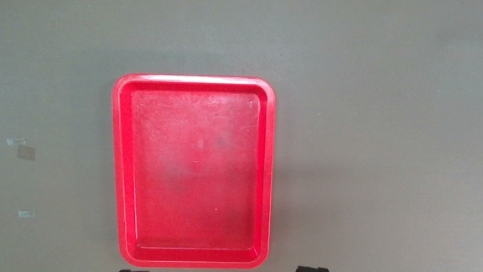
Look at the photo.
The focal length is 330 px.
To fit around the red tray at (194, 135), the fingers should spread 26.2 cm.
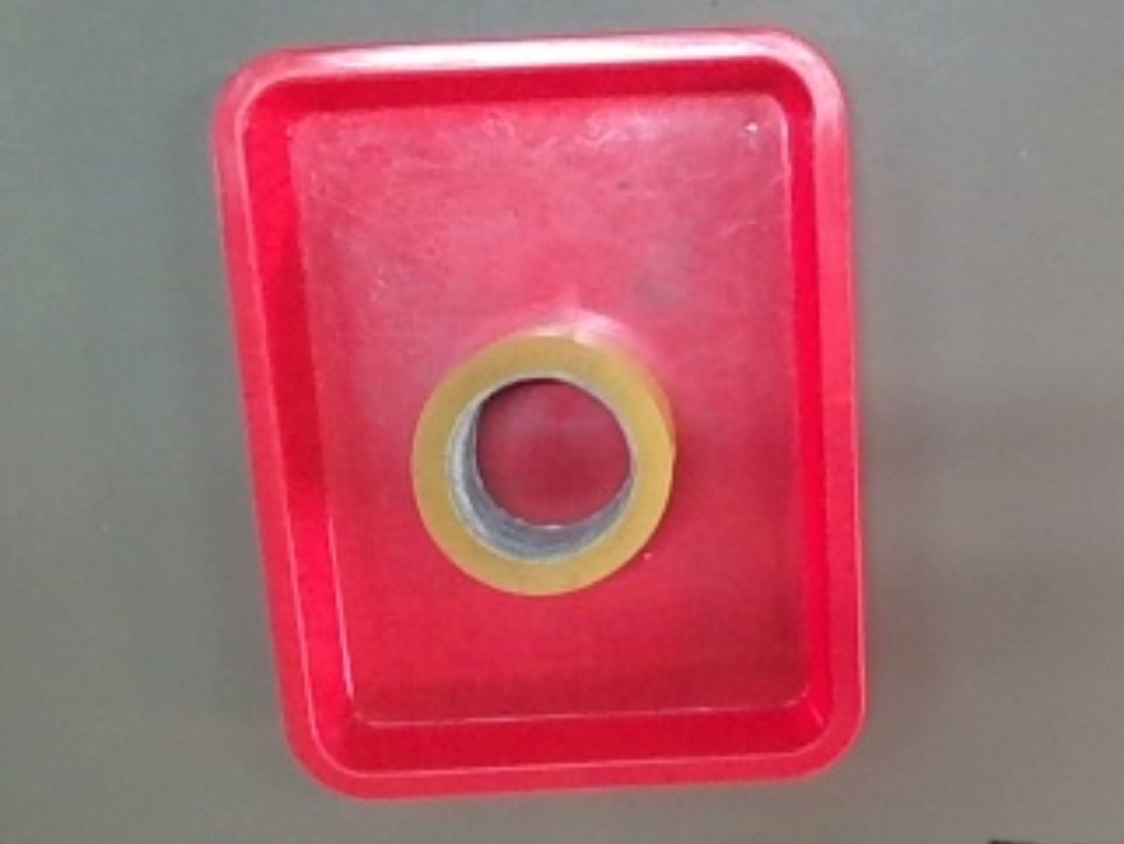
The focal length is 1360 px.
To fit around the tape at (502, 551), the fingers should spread 11.1 cm.
